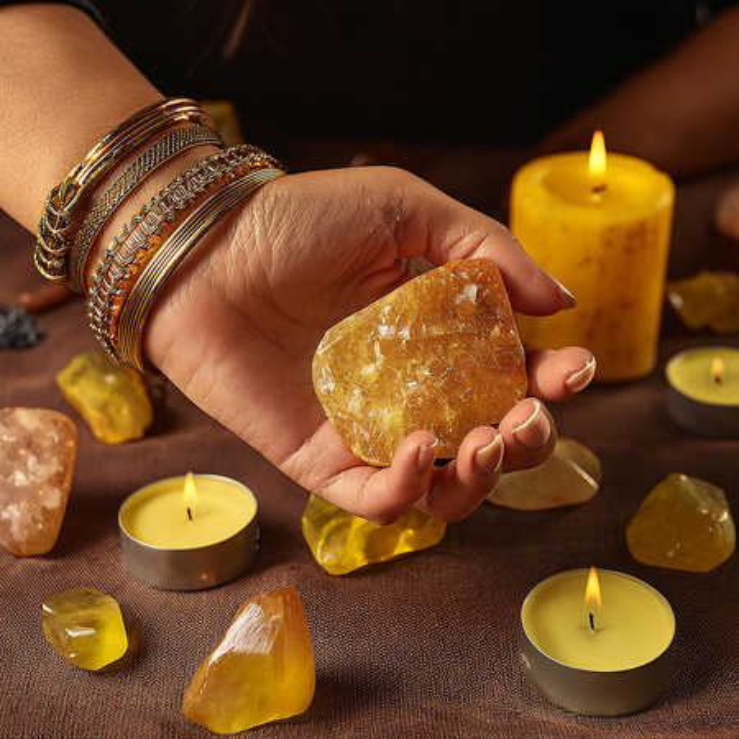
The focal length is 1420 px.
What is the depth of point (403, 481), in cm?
33.6
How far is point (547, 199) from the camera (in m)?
0.46
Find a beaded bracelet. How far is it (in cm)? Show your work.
Pixel: (158, 232)
Opposite edges: (87, 317), (242, 145)
Apparent size = √((242 − 87)² + (317 − 145)²) = 232 px
Actual size ≈ 6.2 cm
Depth = focal length × actual size / apparent size = 1420 × 6.2 / 232 = 37.9 cm
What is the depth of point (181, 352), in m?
0.39
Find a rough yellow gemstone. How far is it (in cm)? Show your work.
Pixel: (422, 362)
Opposite edges: (330, 419), (509, 309)
Apparent size = √((509 − 330)² + (419 − 309)²) = 210 px
Actual size ≈ 5.3 cm
Depth = focal length × actual size / apparent size = 1420 × 5.3 / 210 = 35.8 cm
